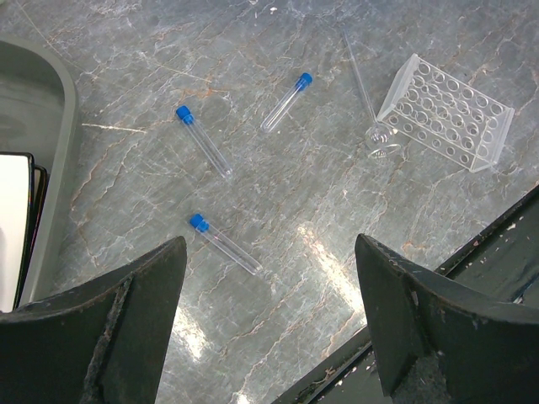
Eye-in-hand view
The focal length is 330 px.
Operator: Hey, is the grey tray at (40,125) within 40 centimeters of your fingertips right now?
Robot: yes
